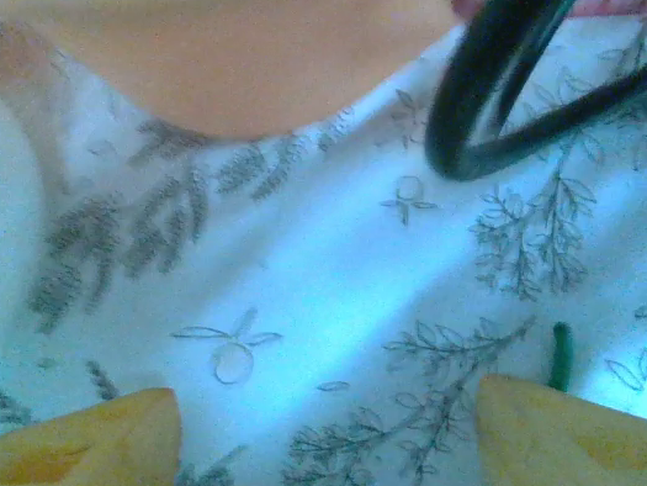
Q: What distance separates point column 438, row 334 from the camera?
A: 9.7 cm
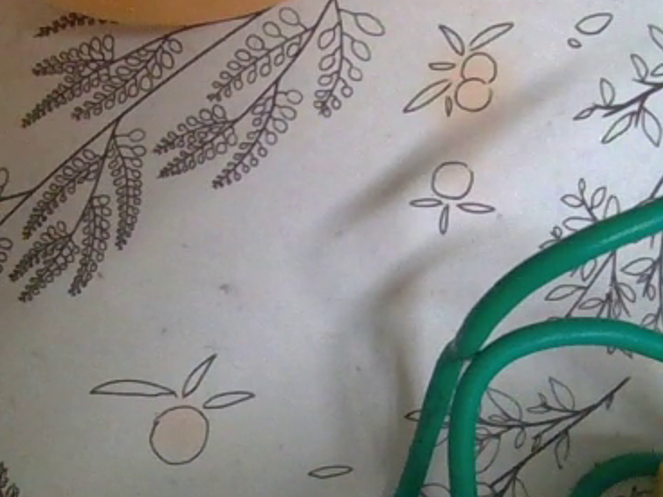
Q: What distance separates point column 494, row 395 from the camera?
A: 9.7 cm
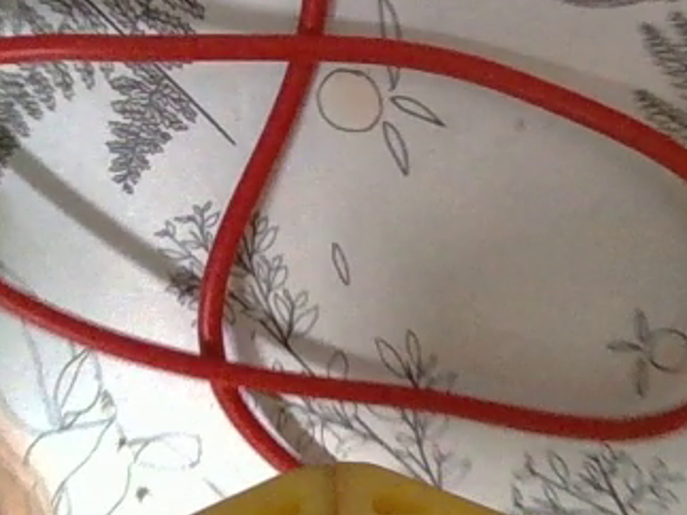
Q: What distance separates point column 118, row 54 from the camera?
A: 9.9 cm
